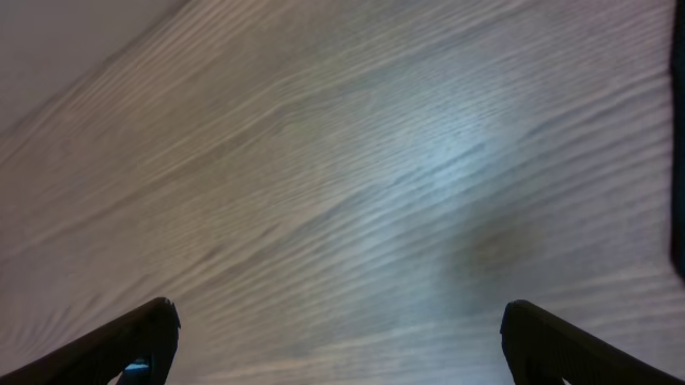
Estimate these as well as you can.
Prompt: which is deeper the spot at [552, 288] or the spot at [360, 121]
Answer in JSON.
Response: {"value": "spot at [360, 121]"}

Prompt: Depth estimate for the spot at [213, 163], please. In m, please. Answer in JSON.
Response: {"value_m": 0.354}

Prompt: For this image, is the spot at [472, 109] less than 0.61 m away from the camera? Answer in JSON.
Response: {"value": true}

Prompt: What's the distance to the spot at [395, 40] from the camera position? In m, please. Answer in JSON.
Response: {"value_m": 0.293}

Prompt: Distance, the spot at [213, 163] to the spot at [445, 66]? In m, please. Answer in JSON.
Response: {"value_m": 0.238}

Prompt: what is distance of the spot at [445, 66] to the camera
In m, please. Answer in JSON.
Response: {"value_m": 0.279}

